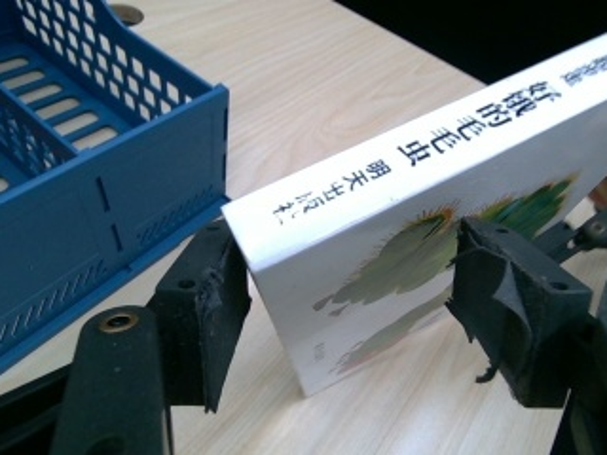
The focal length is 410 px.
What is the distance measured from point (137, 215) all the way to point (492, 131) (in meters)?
0.195

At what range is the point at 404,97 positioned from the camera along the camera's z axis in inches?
16.71

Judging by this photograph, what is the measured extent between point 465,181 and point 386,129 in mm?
308

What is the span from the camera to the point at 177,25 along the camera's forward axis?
17.22 inches

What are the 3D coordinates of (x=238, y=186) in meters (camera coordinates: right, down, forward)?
(-0.049, -0.031, 0.313)

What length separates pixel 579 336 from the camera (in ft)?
0.229

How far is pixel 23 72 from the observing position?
1.149 feet

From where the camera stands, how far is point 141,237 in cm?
24.8

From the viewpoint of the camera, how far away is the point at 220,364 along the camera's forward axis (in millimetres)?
85

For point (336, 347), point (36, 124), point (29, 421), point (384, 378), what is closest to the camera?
point (29, 421)

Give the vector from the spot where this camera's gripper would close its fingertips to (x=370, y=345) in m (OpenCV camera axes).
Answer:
(0.021, 0.054, 0.099)

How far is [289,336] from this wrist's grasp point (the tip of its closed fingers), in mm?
43

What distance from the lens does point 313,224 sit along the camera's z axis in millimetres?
82

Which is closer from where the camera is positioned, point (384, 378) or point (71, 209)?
point (71, 209)

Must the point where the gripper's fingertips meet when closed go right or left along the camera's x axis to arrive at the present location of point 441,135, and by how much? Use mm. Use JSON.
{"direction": "right", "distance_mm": 17}

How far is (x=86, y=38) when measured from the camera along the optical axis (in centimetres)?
29.7

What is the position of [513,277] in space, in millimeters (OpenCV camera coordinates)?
(41, 10, 79)

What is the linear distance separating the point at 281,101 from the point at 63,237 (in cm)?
24.4

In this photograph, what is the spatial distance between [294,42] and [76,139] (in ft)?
0.839

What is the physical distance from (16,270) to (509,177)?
201 mm

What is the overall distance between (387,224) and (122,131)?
11.45 inches

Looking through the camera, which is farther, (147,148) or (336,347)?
(147,148)

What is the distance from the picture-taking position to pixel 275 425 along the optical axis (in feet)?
0.707

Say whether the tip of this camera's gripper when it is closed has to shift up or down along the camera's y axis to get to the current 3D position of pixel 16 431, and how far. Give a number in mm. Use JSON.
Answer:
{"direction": "down", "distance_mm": 22}

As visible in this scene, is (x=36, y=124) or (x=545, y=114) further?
(x=36, y=124)

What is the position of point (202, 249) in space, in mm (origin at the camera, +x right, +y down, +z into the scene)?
(-21, 5, 88)

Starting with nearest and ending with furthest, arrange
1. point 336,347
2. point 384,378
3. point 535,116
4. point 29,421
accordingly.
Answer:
point 29,421
point 535,116
point 336,347
point 384,378
